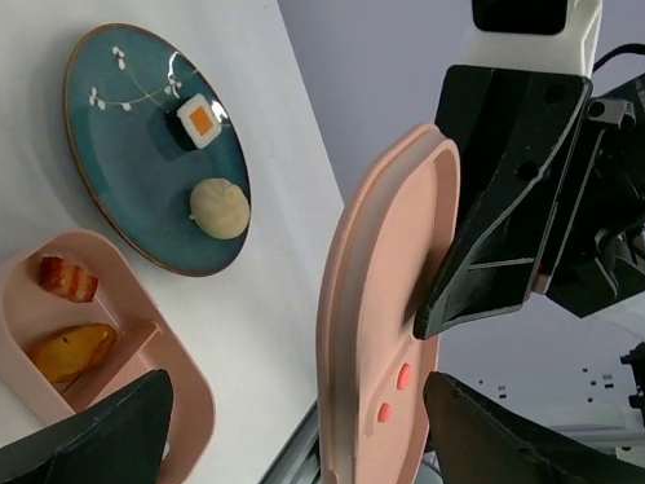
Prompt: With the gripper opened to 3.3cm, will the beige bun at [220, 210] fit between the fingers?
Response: No.

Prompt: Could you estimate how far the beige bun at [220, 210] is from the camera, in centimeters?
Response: Approximately 45.6cm.

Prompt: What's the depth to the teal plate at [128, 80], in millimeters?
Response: I'd say 421mm.

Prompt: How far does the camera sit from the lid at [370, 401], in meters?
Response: About 0.159m from the camera.

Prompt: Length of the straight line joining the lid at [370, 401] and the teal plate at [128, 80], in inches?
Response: Around 15.2in.

